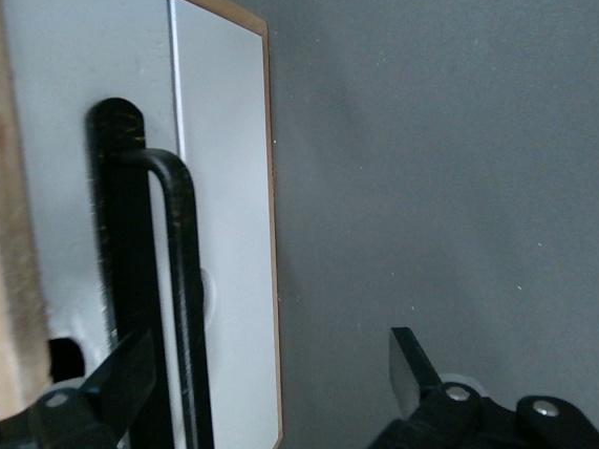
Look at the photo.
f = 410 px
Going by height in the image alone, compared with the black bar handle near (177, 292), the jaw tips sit lower.
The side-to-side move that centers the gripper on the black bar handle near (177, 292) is 3.9cm left.
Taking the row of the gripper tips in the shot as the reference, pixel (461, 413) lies below it.
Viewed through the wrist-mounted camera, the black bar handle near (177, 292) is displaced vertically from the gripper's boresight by 2.5cm up.
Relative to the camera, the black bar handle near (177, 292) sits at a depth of 16.5cm.
